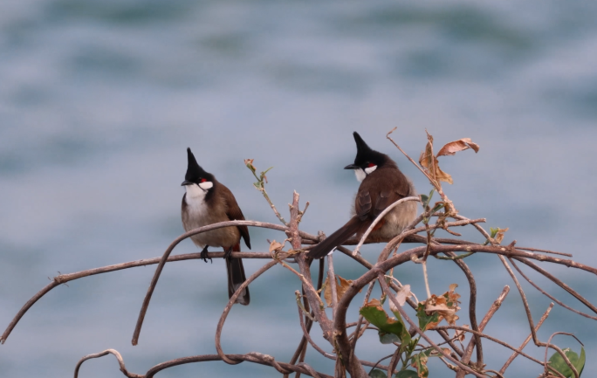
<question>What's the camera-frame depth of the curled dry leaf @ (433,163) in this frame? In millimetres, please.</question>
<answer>~1072 mm</answer>
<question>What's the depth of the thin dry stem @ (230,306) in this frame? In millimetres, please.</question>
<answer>~1149 mm</answer>
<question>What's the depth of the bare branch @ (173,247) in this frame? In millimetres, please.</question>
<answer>~1175 mm</answer>
